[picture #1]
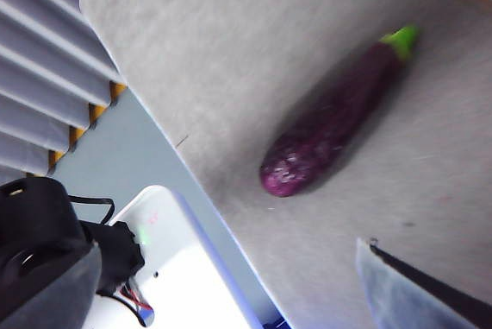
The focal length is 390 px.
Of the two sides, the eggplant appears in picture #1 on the right.
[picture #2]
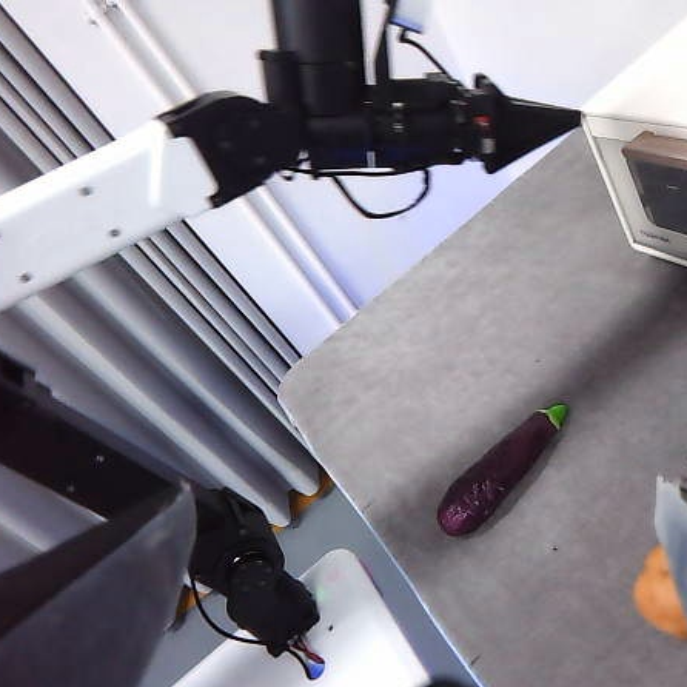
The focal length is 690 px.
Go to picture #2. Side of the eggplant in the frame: right.
